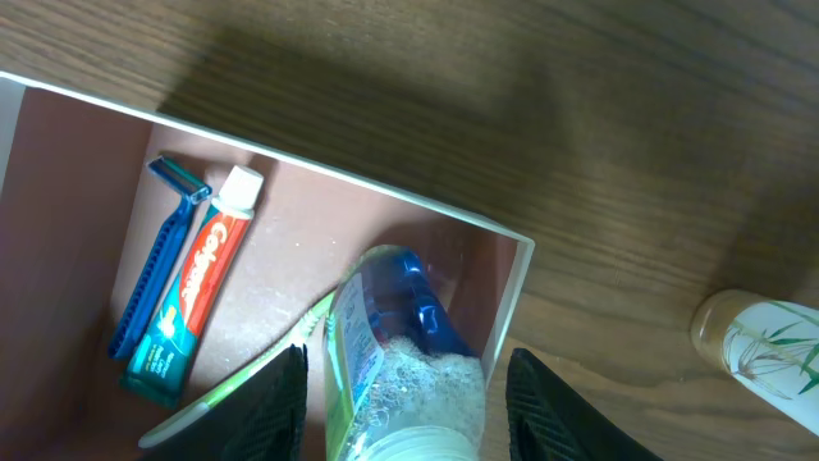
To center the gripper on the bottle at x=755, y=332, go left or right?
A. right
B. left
A. right

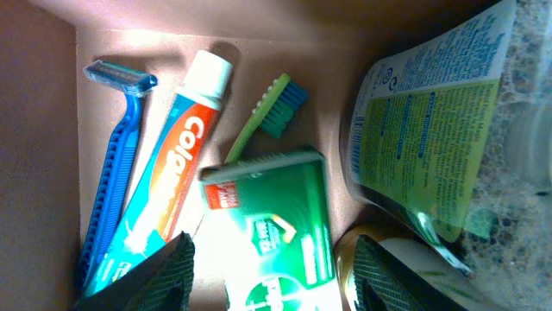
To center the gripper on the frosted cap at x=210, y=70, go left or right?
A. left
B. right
A. left

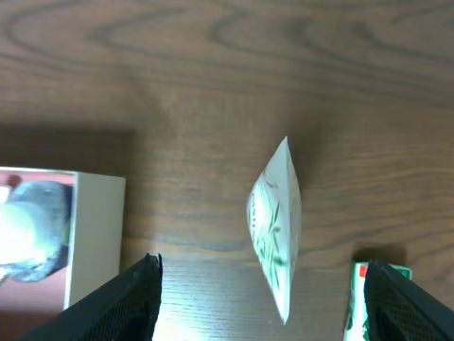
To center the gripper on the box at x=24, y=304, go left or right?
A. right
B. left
B. left

